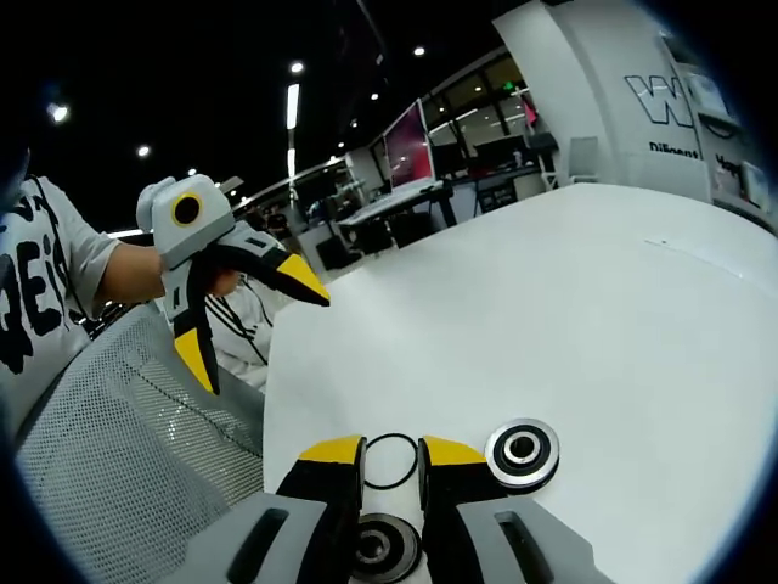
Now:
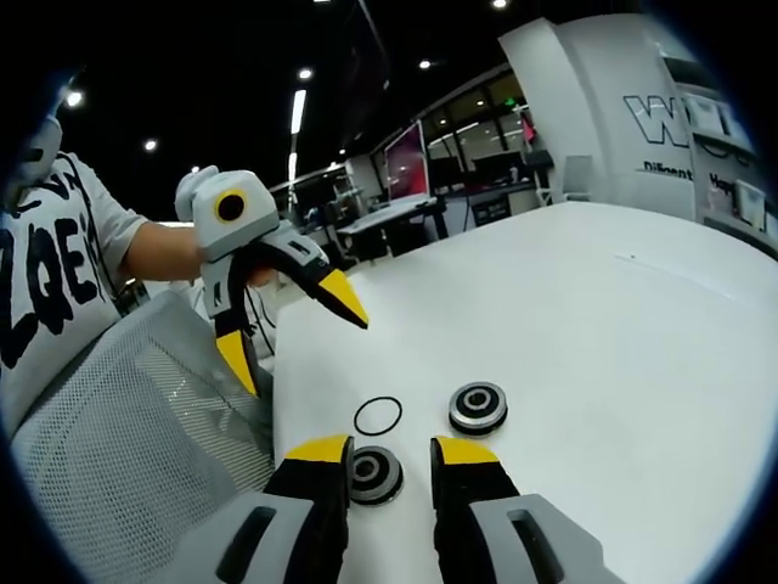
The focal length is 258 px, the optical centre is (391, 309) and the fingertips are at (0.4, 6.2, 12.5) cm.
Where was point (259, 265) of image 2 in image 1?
[221, 269]
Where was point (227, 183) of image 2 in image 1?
[183, 186]
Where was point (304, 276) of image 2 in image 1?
[263, 266]
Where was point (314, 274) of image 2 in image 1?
[271, 261]
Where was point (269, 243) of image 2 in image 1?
[227, 244]
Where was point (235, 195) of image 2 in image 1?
[190, 197]
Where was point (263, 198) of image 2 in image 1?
[217, 199]
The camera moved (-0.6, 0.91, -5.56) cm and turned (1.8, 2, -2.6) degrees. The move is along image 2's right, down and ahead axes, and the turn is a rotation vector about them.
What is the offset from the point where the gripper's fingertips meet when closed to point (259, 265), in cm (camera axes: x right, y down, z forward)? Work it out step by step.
Match in image 1: (221, 269)
Lens distortion: too large to triangulate
Estimated depth ~ 22.6 cm
Right of the camera ~ -12.9 cm
Down from the camera ~ -4.3 cm
From the fingertips = (right, down, depth) - fingertips = (-12.9, -4.3, 22.6) - (0.4, 6.2, 12.5) = (-13.3, -10.5, 10.1) cm
Would the fingertips close on that exact spot? no
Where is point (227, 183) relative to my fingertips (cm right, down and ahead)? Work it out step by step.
Match in image 1: (183, 186)
Lens distortion: too large to triangulate
Estimated depth ~ 15.7 cm
Right of the camera ~ -13.1 cm
Down from the camera ~ -10.1 cm
From the fingertips = (right, down, depth) - fingertips = (-13.1, -10.1, 15.7) - (0.4, 6.2, 12.5) = (-13.5, -16.3, 3.2) cm
Would the fingertips close on that exact spot? no
